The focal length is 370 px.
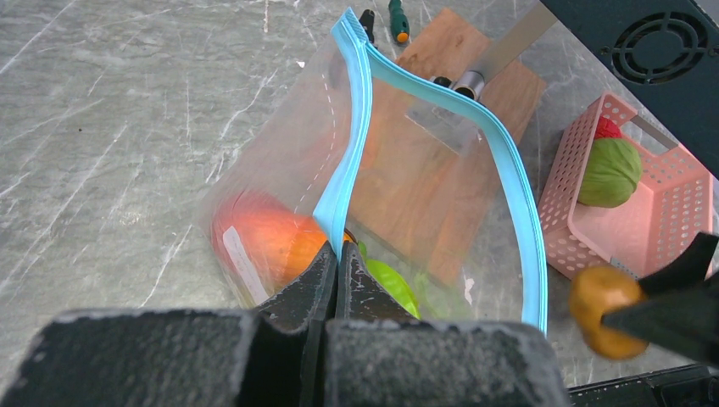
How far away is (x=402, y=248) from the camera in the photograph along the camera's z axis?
0.412m

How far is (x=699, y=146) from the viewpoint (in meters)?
0.206

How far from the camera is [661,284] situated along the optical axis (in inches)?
13.79

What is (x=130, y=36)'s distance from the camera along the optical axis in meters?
0.425

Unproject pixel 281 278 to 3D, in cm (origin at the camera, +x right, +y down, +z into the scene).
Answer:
(-6.9, 6.5, 32.9)

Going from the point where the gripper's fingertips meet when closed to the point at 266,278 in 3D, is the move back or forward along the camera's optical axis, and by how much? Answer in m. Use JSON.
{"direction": "forward", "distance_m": 0.183}

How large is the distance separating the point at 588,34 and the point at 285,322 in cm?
21.9

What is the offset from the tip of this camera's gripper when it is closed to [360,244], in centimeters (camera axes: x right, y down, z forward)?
(0.9, 2.5, 25.4)

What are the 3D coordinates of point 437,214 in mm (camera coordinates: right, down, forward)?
(96, 10, 446)

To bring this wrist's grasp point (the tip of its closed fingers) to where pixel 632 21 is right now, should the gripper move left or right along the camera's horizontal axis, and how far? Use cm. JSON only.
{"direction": "right", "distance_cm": 14.4}

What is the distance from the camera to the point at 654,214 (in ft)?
1.933

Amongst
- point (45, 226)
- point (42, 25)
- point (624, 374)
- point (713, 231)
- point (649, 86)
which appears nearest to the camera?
point (649, 86)

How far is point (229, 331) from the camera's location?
0.033m

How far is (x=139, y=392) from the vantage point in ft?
0.098

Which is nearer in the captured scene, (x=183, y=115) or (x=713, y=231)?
(x=183, y=115)

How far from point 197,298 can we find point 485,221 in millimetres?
353

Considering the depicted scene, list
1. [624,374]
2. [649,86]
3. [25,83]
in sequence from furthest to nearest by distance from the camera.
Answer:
[624,374] > [25,83] > [649,86]

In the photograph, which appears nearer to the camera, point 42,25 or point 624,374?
point 42,25

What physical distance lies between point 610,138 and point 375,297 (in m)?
0.556

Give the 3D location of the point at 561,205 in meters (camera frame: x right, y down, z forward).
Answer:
(0.244, 0.000, 0.437)

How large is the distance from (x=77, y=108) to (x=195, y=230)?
177 millimetres

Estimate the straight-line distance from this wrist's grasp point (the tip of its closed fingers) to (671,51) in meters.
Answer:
0.191

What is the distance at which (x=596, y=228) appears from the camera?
0.539 m

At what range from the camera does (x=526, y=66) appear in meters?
0.632

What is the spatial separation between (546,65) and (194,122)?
2.040 feet

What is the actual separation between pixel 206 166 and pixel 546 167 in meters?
0.485

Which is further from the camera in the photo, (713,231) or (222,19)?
(713,231)
